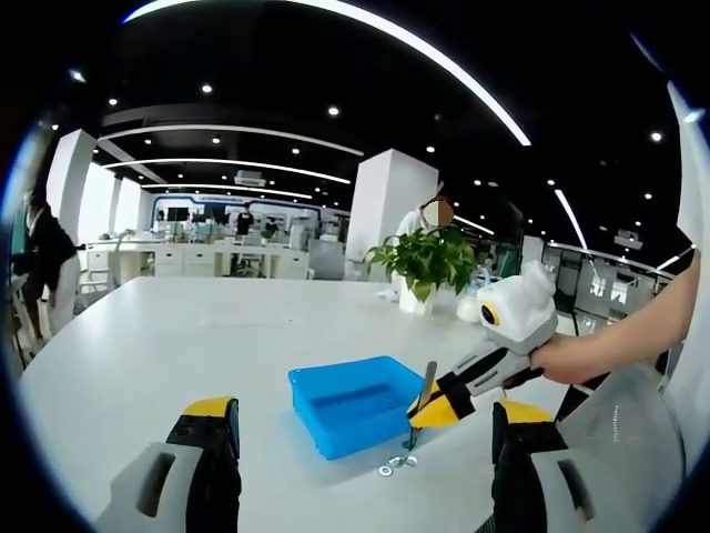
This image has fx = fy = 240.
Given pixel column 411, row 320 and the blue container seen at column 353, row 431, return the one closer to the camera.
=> blue container seen at column 353, row 431
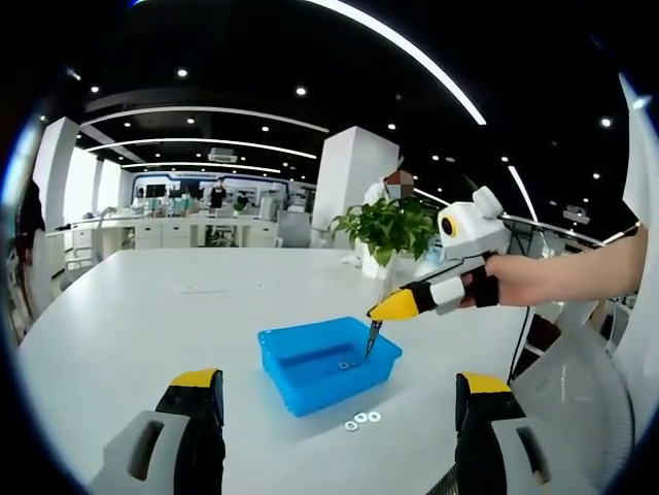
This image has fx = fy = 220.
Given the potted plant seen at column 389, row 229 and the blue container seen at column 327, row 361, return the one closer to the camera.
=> blue container
